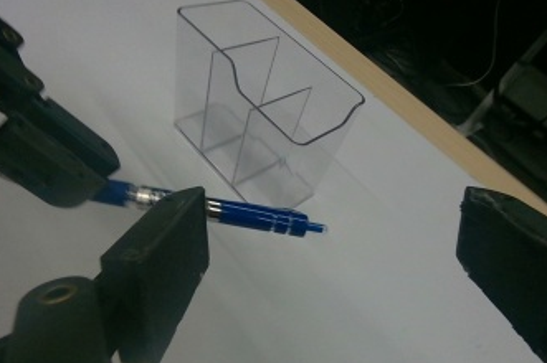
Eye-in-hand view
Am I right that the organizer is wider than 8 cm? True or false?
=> True
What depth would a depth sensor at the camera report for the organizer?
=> Approximately 23.7 cm.
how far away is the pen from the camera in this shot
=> Roughly 17.2 cm from the viewpoint.
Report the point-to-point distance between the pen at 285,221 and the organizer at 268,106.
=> Roughly 9.6 cm in a straight line.
